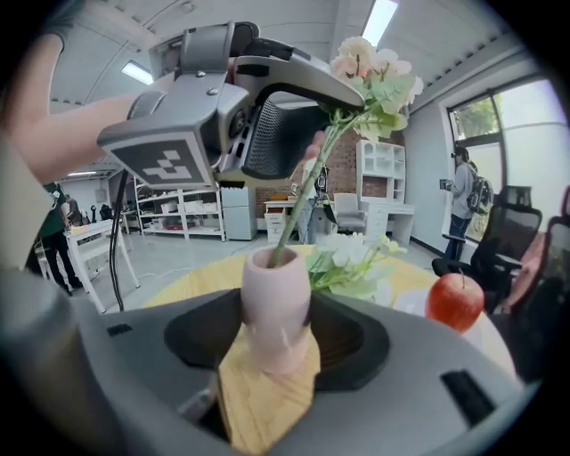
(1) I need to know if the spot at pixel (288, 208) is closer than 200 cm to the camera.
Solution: No.
